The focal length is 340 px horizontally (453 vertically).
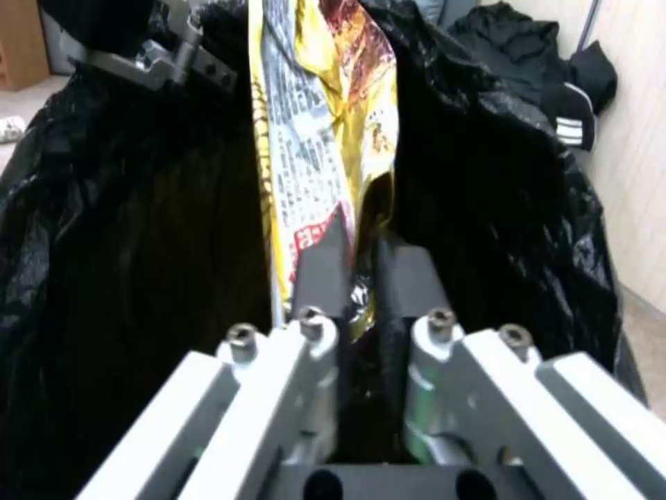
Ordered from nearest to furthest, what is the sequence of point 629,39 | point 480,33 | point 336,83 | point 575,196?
point 575,196 < point 336,83 < point 629,39 < point 480,33

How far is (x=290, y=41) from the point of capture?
6.19 inches

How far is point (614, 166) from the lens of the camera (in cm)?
86.8

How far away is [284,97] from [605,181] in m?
1.046

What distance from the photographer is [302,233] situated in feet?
0.432

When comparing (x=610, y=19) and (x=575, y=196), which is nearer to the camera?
(x=575, y=196)

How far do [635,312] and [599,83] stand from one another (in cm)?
43.1

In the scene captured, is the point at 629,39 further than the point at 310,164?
Yes

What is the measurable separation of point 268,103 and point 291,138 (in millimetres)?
18

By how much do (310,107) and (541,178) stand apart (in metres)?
0.100

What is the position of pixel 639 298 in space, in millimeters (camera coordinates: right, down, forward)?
(741, 85, 817)

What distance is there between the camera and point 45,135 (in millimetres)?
171

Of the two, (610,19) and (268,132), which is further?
(610,19)

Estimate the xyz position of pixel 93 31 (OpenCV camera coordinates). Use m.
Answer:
(-0.105, -0.072, 0.146)

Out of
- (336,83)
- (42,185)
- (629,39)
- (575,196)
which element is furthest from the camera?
(629,39)

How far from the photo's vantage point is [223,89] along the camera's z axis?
190 millimetres

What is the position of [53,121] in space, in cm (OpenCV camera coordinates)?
(-14.4, -5.0, 17.3)

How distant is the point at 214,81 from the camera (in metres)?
0.184

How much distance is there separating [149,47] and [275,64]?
62 mm

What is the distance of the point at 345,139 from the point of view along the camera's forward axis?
0.140 meters

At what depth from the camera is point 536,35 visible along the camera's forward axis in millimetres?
955

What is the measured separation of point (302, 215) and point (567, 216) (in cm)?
10.3

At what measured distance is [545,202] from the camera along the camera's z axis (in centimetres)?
14.1
